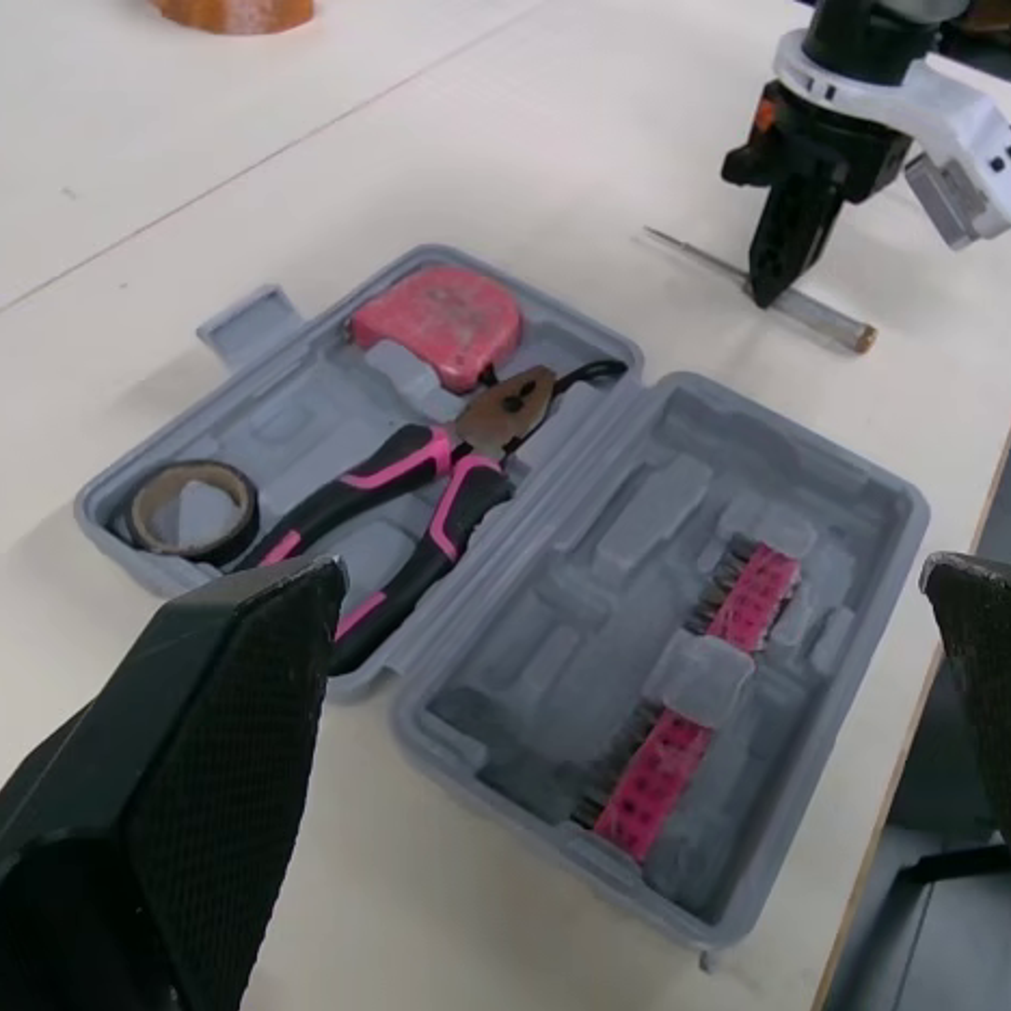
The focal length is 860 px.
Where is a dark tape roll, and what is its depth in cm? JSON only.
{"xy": [158, 487], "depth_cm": 29.5}
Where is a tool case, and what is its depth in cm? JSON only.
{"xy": [532, 649], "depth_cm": 27.9}
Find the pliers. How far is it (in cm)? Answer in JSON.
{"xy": [465, 448], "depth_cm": 32.3}
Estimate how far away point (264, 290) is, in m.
0.333
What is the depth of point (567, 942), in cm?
23.3
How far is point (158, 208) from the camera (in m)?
0.406
